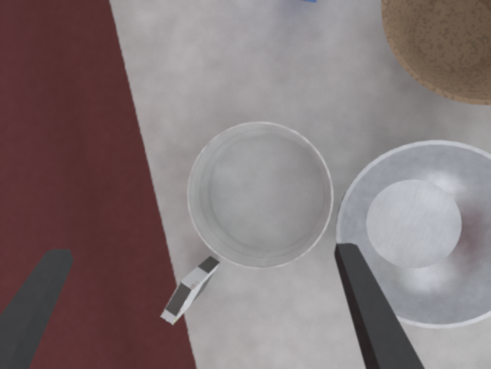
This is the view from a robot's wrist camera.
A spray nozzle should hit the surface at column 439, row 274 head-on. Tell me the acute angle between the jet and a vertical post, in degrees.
39 deg
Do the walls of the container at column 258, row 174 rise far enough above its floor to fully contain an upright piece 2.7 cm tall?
yes
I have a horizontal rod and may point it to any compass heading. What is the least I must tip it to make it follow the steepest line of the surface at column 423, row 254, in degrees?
0 deg
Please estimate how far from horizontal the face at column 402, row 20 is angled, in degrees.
62 deg
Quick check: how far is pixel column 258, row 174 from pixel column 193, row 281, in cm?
11.3 cm
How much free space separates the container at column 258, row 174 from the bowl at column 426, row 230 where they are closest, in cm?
0.5 cm
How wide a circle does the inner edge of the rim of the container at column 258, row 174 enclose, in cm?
11.3 cm
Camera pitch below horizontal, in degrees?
79 deg
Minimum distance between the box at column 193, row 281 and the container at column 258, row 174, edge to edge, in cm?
2.5 cm
